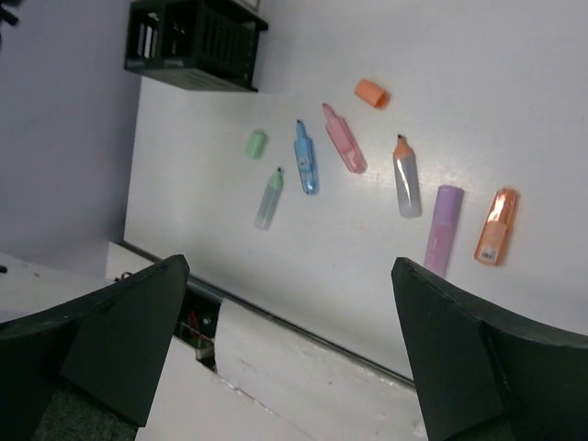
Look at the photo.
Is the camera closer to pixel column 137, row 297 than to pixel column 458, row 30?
yes
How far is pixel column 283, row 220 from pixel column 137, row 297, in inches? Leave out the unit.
18.1
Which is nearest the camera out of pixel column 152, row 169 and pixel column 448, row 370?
pixel column 448, row 370
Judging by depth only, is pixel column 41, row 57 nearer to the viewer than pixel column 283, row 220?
no
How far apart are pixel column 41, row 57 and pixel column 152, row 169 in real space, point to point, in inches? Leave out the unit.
11.1
